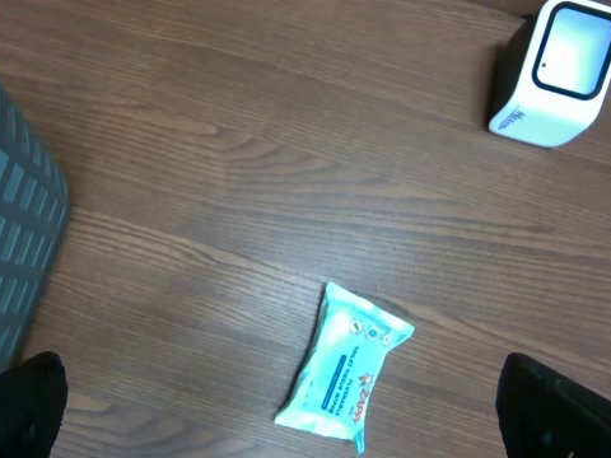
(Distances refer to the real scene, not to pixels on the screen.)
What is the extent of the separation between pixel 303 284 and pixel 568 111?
31.1 centimetres

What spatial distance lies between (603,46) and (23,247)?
55.5 cm

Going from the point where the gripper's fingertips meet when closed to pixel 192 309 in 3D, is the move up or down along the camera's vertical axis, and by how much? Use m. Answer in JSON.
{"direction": "down", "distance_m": 0.042}

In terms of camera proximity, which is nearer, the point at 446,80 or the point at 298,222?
the point at 298,222

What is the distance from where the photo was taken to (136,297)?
0.377m

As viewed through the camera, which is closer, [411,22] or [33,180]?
[33,180]

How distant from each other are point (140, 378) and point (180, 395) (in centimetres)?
3.9

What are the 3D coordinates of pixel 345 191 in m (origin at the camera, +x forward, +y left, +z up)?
(0.432, -0.040, 0.039)

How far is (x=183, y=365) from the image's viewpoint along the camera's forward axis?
37.1cm

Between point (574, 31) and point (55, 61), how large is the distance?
20.64 inches

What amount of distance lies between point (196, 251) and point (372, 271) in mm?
174

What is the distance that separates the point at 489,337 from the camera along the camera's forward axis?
423mm

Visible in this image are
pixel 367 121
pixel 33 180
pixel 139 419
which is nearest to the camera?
pixel 33 180

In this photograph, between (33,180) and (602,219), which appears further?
(602,219)

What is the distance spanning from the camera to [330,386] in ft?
1.196

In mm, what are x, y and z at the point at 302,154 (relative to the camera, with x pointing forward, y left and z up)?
(433, 4, 78)

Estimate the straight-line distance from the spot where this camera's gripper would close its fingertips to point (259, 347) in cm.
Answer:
30.2

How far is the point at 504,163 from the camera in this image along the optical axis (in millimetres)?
469

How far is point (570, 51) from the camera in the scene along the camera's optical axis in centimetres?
42.2

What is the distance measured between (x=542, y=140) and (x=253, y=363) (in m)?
0.387

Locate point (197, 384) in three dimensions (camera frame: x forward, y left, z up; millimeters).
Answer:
(369, 99, -142)

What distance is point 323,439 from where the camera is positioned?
1.237 feet

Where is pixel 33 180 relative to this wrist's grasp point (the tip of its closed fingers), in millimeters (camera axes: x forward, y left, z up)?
(188, 188, 69)

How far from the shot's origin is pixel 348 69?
464 mm

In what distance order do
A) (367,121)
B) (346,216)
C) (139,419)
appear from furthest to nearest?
(367,121), (346,216), (139,419)

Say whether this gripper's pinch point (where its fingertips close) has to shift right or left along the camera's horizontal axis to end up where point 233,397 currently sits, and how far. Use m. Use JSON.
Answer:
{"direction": "left", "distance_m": 0.058}

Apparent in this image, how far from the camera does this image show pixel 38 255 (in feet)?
1.083
